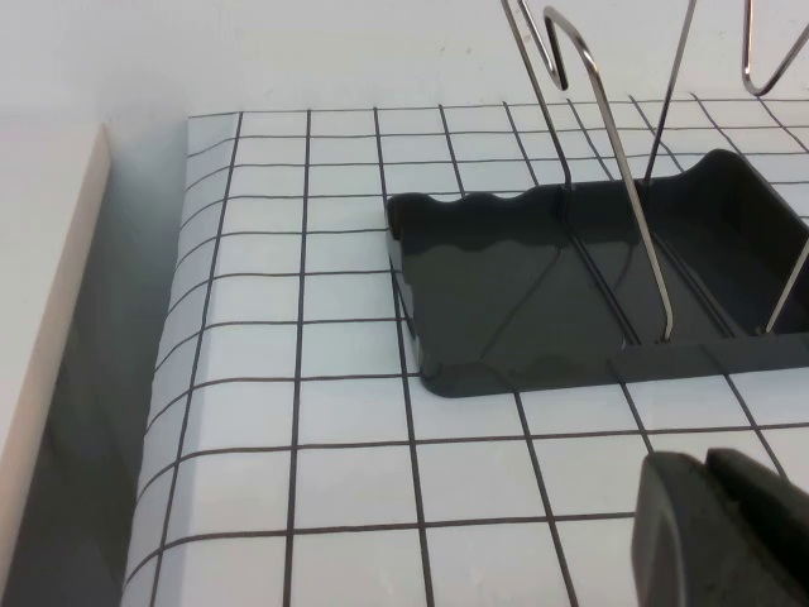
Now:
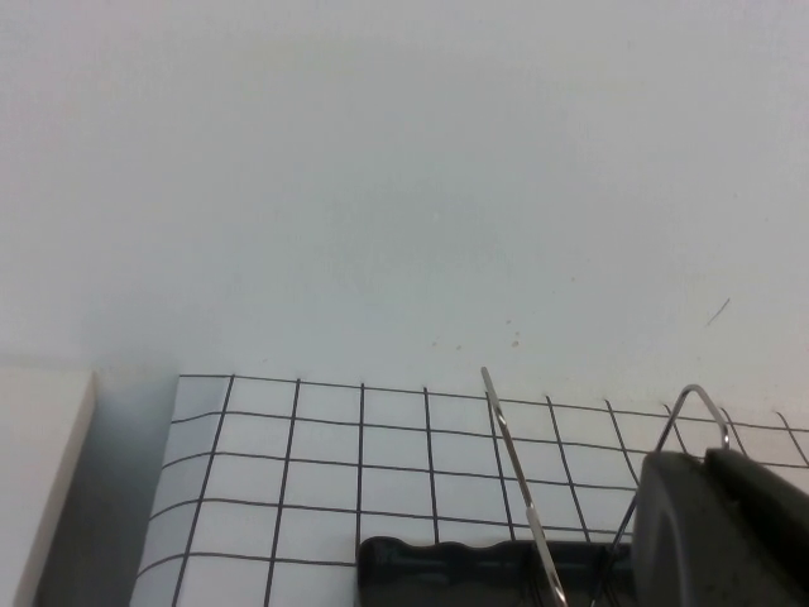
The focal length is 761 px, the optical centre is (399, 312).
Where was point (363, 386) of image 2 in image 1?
[376, 108]
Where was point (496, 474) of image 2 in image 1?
[520, 158]
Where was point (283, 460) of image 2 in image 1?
[303, 166]
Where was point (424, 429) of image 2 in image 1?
[442, 133]
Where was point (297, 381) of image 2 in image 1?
[308, 110]
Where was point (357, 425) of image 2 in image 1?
[373, 136]
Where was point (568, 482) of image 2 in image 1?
[596, 156]
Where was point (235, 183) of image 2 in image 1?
out of view
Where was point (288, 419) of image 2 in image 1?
[303, 137]
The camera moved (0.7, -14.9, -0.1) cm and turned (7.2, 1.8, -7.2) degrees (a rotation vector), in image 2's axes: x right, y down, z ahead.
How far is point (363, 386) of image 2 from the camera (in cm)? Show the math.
Same point in image 1: (376, 108)
Lens distortion: small
With the camera's turn undone = (376, 108) rotated by (-7.2, -1.8, 7.2) degrees = (372, 205)
Shift in y = 205 - 386 = -181 px
Pixels from centre = 205 - 312 = -107 px
Depth = (focal length * move down - pixels from centre * move ahead) / shift = (761 * (-14.9) - (-107) * (-0.1)) / (-181) = (-11338.9 - 10.7) / (-181) = -11349.6 / (-181) = 62.7 cm
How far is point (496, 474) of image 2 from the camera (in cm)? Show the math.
Same point in image 1: (520, 158)
Lens distortion: small
With the camera's turn undone = (520, 158) rotated by (-7.2, -1.8, 7.2) degrees = (506, 270)
Shift in y = 270 - 474 = -204 px
Pixels from centre = 270 - 312 = -42 px
Depth = (focal length * move down - pixels from centre * move ahead) / shift = (761 * (-14.9) - (-42) * (-0.1)) / (-204) = (-11338.9 - 4.2) / (-204) = -11343.1 / (-204) = 55.6 cm
